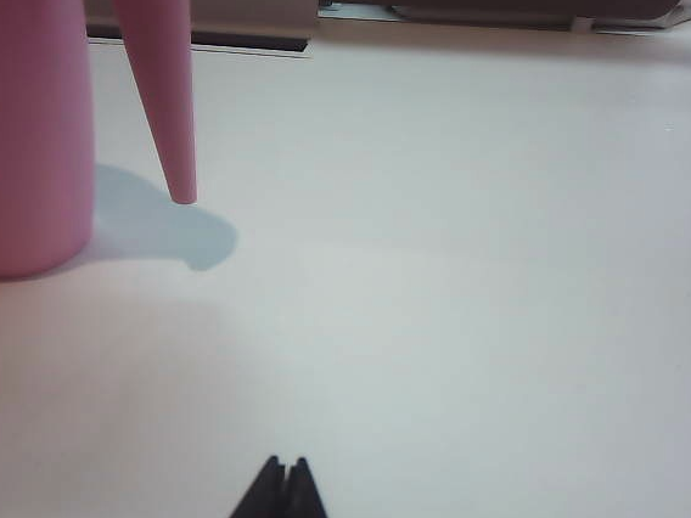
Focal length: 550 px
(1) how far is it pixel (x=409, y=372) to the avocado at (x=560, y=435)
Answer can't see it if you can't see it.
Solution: can't see it
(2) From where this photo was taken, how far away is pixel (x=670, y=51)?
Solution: ~0.654 metres
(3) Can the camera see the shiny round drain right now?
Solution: no
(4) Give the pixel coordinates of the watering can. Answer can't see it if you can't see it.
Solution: (x=11, y=135)
